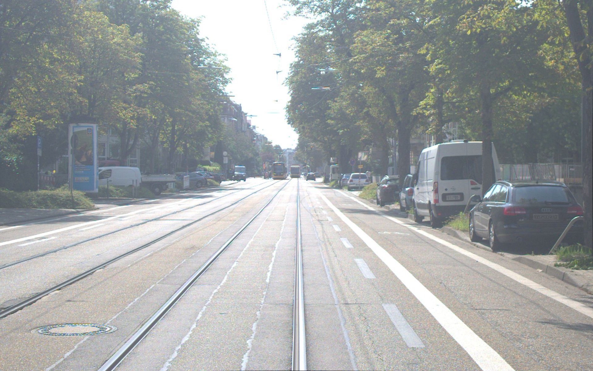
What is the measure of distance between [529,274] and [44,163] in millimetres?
50402

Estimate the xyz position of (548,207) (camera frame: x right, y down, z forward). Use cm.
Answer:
(501, 50, 2083)

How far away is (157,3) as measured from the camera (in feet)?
235

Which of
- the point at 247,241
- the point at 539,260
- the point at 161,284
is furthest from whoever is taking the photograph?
the point at 247,241

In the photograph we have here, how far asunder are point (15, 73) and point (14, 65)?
4.40 meters

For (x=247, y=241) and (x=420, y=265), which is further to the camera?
(x=247, y=241)

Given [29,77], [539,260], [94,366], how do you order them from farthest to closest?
1. [29,77]
2. [539,260]
3. [94,366]

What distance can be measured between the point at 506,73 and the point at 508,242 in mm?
5597

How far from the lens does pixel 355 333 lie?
32.3ft

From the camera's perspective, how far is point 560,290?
48.0 feet

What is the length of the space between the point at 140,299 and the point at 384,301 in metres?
2.85

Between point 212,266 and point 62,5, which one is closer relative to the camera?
point 212,266

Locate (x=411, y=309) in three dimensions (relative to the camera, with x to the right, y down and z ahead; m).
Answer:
(1.28, 1.39, 11.64)

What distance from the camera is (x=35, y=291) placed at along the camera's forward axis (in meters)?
13.1

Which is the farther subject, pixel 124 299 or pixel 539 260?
pixel 539 260

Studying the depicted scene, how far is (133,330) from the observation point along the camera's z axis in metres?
10.1

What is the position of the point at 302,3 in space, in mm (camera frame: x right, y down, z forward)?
(344, -8057, 48259)

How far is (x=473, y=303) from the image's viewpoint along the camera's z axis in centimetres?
1256

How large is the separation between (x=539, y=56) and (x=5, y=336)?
1903 cm

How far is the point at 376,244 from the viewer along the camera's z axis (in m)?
22.2

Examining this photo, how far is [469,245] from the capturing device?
23.2 m

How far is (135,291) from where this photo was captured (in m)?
13.1

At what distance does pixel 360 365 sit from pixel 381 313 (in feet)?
9.36
